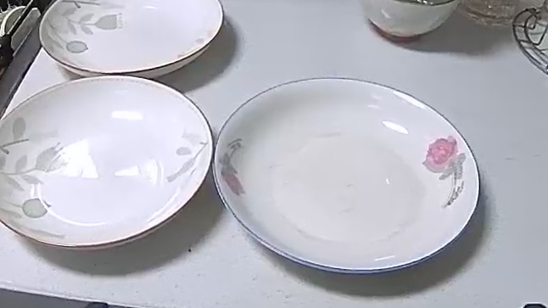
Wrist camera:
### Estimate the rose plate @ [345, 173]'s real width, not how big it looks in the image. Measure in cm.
20.2

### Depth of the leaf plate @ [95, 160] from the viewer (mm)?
506

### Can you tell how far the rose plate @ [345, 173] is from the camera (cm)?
51.2

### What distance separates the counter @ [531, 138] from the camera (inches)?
22.7

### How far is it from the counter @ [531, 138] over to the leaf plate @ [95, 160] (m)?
0.391

